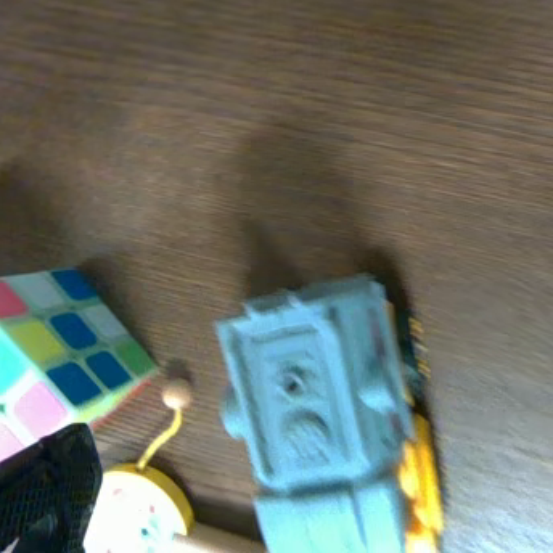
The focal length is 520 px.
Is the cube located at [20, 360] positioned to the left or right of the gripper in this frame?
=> Left.
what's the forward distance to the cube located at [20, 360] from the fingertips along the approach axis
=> Approx. 62 mm.
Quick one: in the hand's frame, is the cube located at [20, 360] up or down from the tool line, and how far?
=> Down 24 mm.
